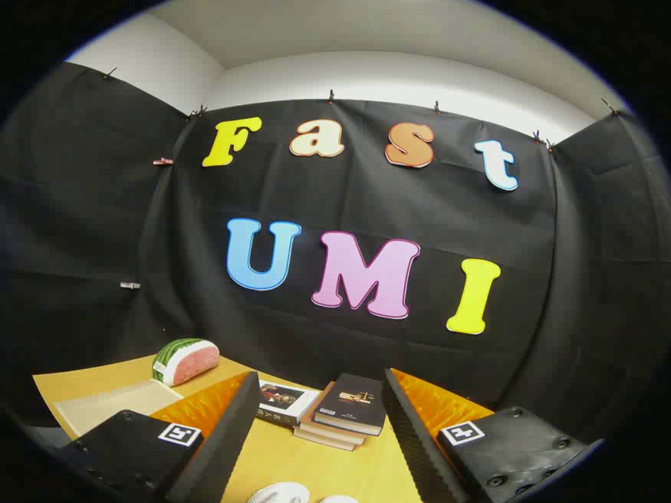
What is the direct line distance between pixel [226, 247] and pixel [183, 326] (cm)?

It comes to 48.4 cm.

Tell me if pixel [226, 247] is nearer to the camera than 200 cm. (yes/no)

Yes.

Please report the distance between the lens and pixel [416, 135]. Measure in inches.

It's 36.1 in away.

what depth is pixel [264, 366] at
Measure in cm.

90.8 cm.

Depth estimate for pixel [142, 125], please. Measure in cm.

Maybe 85.5 cm.

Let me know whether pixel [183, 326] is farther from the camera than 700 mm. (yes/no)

Yes.

